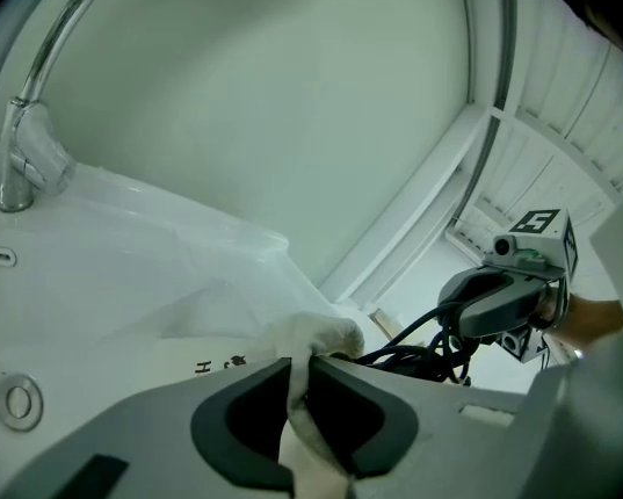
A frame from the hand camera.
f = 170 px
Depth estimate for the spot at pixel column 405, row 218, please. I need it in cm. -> I'd estimate 112.3 cm.
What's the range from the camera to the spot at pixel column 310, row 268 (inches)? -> It's roughly 40.8 in from the lens.
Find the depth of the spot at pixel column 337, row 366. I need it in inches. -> Looks like 3.3 in.
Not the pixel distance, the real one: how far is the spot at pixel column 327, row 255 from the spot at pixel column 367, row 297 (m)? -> Somewhere around 1.318 m.
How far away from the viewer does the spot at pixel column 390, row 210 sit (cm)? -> Maybe 117.2 cm.
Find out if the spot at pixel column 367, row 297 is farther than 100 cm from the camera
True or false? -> True
